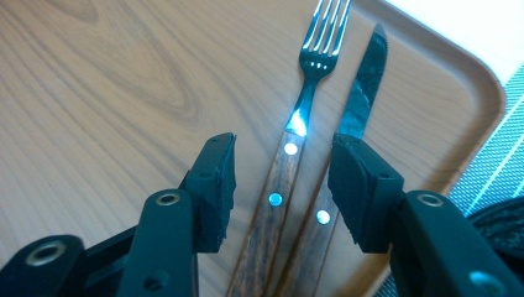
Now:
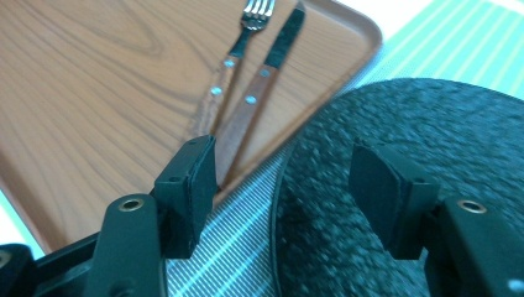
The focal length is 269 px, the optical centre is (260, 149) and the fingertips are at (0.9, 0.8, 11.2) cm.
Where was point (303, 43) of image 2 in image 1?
[386, 100]
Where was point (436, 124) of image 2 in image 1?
out of view
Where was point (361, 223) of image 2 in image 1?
out of view
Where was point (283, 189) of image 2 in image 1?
out of view
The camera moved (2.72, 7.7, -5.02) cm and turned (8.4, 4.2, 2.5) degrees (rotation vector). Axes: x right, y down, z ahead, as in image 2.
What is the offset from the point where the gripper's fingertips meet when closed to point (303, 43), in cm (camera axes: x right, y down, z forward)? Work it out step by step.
Match in image 1: (386, 100)
Lens distortion: small
Corrected for the turn = (386, 100) rotated by (-8.4, -4.2, -2.5) degrees = (360, 136)
Disparity in y = 136 - 43 = 93 px
Pixels from centre = 136 - 149 = -13 px
Depth = (focal length * move down - pixels from centre * move ahead) / disparity = (269 * 7.7 - (-13) * (-5.02)) / 93 = (2071.3 - 65.26) / 93 = 2006.04 / 93 = 21.6 cm
Right of the camera = (x - centre x) * depth / focal length = (303 - 260) * 21.6 / 269 = 3.5 cm
Down from the camera = (y - centre y) * depth / focal length = (43 - 149) * 21.6 / 269 = -8.5 cm
Offset = (right, down, depth) - fingertips = (3.5, -8.5, 21.6) - (0.9, 0.8, 11.2) = (2.6, -9.3, 10.4) cm
Between the fingers? no
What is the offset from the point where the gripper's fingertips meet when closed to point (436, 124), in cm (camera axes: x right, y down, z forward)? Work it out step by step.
Match in image 1: out of view, so can't triangulate
Depth by eye: about 16.4 cm
Right of the camera = (x - centre x) * depth / focal length = (436 - 260) * 16.4 / 269 = 10.7 cm
Down from the camera = (y - centre y) * depth / focal length = (124 - 149) * 16.4 / 269 = -1.5 cm
Offset = (right, down, depth) - fingertips = (10.7, -1.5, 16.4) - (0.9, 0.8, 11.2) = (9.8, -2.3, 5.2) cm
Between the fingers? no
